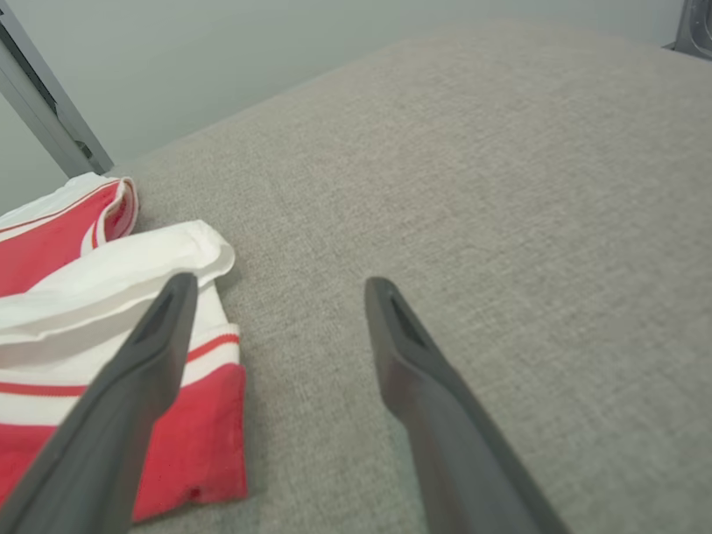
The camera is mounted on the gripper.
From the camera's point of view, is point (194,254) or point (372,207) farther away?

point (372,207)

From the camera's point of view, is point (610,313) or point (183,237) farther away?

point (183,237)

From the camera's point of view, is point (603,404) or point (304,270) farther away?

point (304,270)

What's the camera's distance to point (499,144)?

8.3 inches

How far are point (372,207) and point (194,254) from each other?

3.2 inches

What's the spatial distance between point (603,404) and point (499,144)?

5.0 inches

